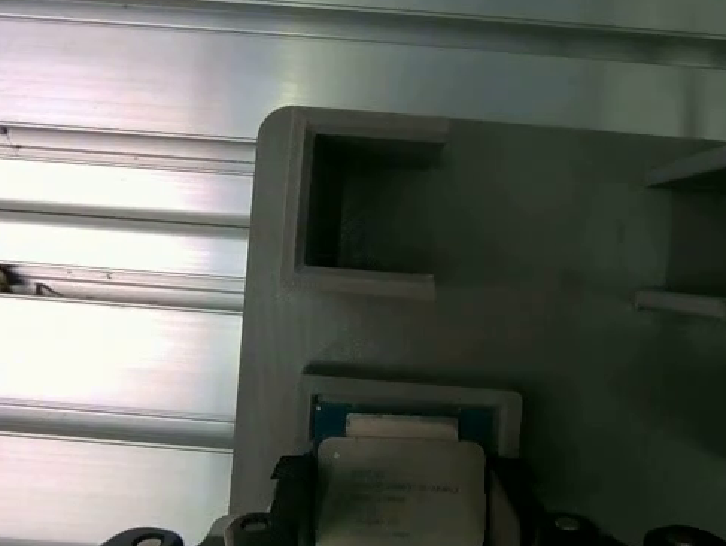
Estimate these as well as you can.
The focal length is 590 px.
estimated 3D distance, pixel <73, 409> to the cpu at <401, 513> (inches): 3.9
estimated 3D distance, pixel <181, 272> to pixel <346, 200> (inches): 2.1
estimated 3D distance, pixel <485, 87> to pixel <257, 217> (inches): 2.9
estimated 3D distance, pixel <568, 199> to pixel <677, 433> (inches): 2.8
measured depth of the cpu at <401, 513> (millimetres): 146
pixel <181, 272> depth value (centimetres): 17.0
